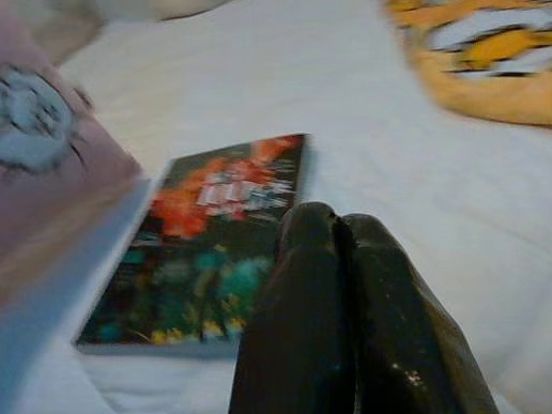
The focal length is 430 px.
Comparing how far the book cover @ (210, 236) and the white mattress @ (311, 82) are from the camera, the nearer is the book cover.
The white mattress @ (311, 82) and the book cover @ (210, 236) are 27.8 cm apart.
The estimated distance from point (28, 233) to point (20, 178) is 4.5 cm.
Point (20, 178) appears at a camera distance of 32.8 cm.
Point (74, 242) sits 37.7 cm from the camera.
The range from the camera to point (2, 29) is 32.1 cm.
